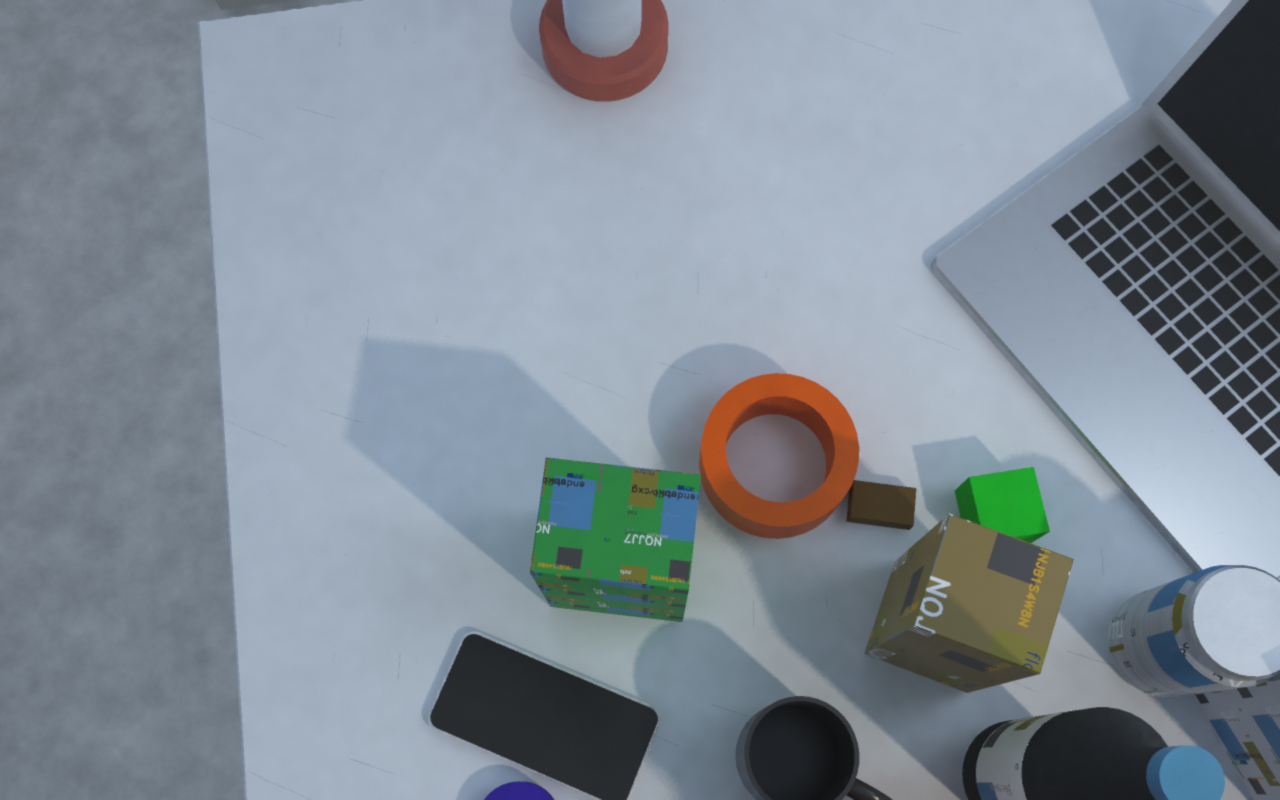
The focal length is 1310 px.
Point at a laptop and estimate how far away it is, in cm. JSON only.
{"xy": [1159, 294], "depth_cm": 97.8}
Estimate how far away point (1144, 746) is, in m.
0.663
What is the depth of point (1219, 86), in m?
0.961
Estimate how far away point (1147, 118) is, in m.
1.019
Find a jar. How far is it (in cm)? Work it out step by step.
Position in the image: (1200, 633)
Endpoints: (1188, 575), (1206, 692)
Apparent span = √((1206 - 1188)² + (692 - 575)²) = 118 px
Physical span ≈ 7.4 cm
Distance from the camera = focal length · physical span / apparent span = 1310 · 7.4 / 118 = 82.2 cm
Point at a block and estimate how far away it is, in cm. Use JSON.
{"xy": [1005, 503], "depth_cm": 90.2}
